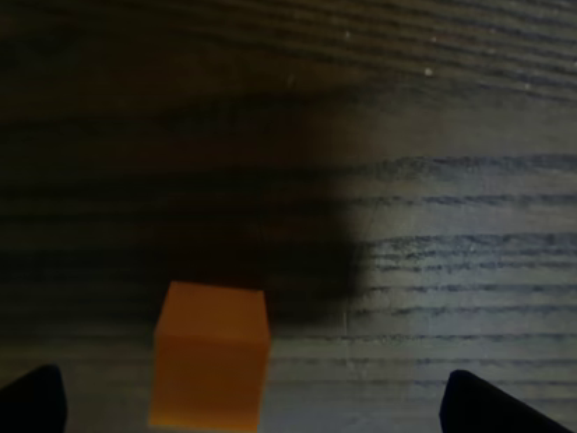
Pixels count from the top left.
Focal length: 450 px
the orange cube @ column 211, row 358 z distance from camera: 3.8 inches
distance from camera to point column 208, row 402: 3.9 inches
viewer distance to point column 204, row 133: 4.3 inches
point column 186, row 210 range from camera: 4.5 inches
